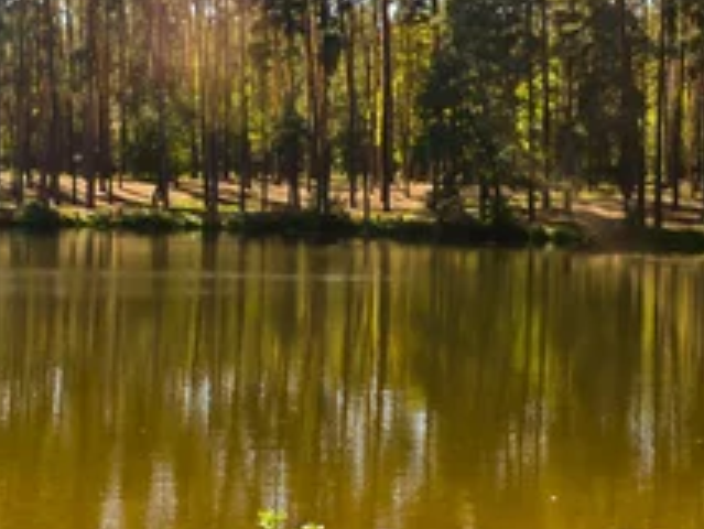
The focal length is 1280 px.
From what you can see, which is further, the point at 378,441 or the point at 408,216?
the point at 408,216

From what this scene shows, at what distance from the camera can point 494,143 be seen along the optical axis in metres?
57.0

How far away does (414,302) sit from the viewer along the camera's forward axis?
3457 cm

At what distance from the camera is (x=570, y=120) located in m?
60.2

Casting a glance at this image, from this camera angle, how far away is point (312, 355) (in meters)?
24.5

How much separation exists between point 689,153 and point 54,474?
68.0 metres

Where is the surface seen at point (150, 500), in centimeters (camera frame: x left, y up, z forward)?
(214, -248, 1372)

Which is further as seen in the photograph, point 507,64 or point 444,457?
point 507,64

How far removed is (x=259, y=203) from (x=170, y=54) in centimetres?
1597

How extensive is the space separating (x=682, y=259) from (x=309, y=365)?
3115 centimetres

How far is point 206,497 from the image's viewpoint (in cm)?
1398

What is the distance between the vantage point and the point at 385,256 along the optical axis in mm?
49061

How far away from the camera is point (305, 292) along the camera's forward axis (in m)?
35.7

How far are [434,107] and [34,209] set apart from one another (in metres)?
18.5

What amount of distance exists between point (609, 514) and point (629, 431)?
4.60m

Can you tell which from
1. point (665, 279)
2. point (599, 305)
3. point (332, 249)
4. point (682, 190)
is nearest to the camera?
point (599, 305)

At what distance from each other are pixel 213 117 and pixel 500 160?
1401 cm

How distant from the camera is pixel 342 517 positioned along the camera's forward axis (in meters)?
13.4

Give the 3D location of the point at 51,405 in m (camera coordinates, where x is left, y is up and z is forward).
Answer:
(4.40, -2.03, 18.76)

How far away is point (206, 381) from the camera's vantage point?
837 inches

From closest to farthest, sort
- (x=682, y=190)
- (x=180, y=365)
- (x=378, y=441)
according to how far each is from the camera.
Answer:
(x=378, y=441)
(x=180, y=365)
(x=682, y=190)

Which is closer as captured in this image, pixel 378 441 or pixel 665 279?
pixel 378 441

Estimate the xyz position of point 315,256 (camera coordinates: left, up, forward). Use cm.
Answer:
(138, 35, 4788)
